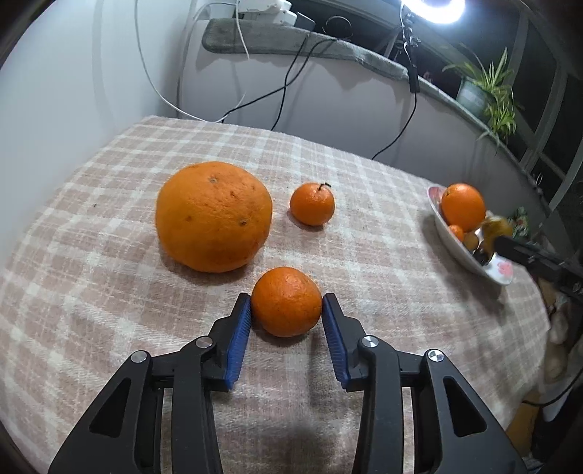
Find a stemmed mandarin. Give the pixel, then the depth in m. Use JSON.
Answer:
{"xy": [312, 203], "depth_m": 0.172}

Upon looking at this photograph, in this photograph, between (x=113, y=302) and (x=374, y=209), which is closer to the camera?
(x=113, y=302)

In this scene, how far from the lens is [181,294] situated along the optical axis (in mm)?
119

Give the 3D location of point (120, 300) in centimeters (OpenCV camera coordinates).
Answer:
(-9.9, 3.5, 10.3)

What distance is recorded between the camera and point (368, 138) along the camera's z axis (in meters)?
0.47

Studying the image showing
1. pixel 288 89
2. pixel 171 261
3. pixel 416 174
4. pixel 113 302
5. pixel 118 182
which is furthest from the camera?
pixel 416 174

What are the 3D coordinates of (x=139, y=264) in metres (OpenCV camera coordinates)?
(-0.096, 0.014, 0.123)

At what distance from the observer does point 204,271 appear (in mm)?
134

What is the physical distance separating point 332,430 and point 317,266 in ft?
0.37

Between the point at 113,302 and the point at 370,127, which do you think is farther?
the point at 370,127

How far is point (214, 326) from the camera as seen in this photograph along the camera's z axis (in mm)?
89

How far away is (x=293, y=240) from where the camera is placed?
17.4 centimetres

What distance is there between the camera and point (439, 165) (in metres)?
0.49

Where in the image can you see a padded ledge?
(292, 40)

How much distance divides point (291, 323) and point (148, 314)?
0.264ft

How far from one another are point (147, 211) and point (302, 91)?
406 millimetres

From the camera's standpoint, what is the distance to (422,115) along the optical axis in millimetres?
398

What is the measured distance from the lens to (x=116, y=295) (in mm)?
104

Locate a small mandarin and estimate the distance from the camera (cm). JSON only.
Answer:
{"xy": [286, 301], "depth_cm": 10.3}

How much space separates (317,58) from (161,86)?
0.31 meters
